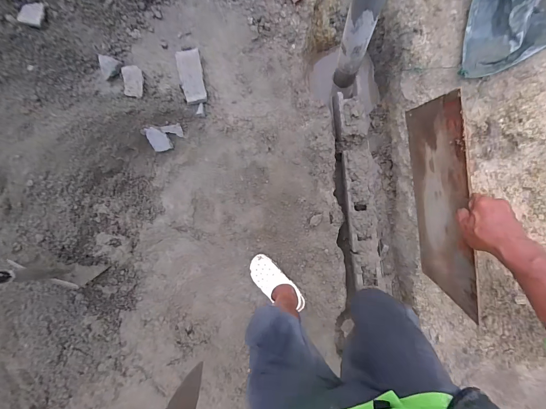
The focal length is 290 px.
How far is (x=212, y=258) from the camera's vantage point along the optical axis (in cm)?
117.0

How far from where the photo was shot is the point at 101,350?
1.109 m

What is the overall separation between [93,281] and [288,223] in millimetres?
753

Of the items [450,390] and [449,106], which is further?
[449,106]

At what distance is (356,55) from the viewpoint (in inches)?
39.65

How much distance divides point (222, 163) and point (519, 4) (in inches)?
44.91

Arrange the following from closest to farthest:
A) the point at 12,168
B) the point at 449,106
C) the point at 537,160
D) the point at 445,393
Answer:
the point at 445,393, the point at 449,106, the point at 537,160, the point at 12,168

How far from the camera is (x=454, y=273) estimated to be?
579mm

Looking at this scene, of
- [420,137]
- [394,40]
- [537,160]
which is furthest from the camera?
[394,40]

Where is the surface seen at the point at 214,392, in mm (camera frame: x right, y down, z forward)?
(-226, 732, 1121)

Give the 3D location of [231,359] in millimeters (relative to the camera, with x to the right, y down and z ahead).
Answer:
(-164, 631, 1168)

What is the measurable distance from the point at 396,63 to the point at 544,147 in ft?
1.893

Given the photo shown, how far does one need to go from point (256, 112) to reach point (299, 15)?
39.5 centimetres

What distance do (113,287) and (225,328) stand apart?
0.463m

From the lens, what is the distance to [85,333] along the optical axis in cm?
109.3

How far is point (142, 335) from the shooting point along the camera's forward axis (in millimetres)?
1116

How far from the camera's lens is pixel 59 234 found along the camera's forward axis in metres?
1.094

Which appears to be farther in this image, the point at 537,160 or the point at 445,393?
the point at 537,160

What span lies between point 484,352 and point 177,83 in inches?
62.05

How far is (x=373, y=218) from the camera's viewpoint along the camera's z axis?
3.630 ft

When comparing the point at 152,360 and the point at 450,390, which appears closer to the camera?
the point at 450,390

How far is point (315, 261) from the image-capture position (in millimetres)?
1127

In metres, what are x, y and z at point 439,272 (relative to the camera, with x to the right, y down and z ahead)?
(0.384, 0.156, 0.646)
